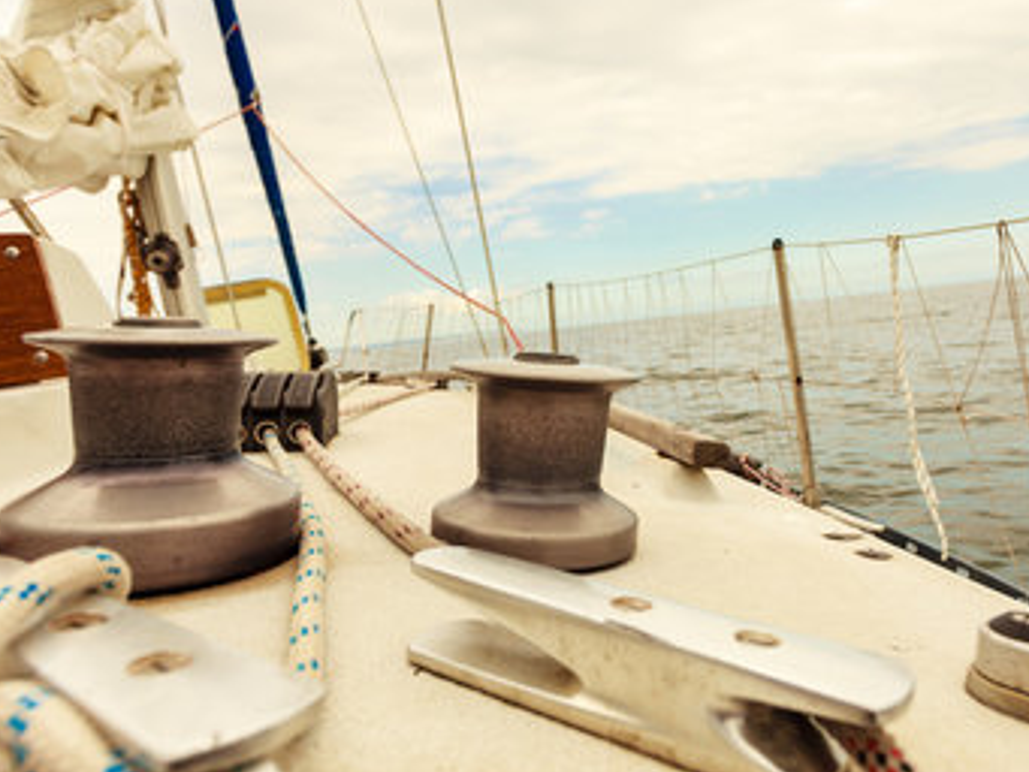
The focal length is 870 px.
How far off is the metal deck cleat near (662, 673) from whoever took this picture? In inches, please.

Roughly 12.3in from the viewpoint.

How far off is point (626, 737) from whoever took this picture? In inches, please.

Roughly 12.6in from the viewpoint.

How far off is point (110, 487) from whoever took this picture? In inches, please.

Roughly 17.2in from the viewpoint.

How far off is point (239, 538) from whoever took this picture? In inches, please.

Roughly 17.8in from the viewpoint.

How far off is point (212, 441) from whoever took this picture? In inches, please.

Roughly 18.8in from the viewpoint.

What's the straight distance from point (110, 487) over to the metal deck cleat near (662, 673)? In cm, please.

30.6cm or so.

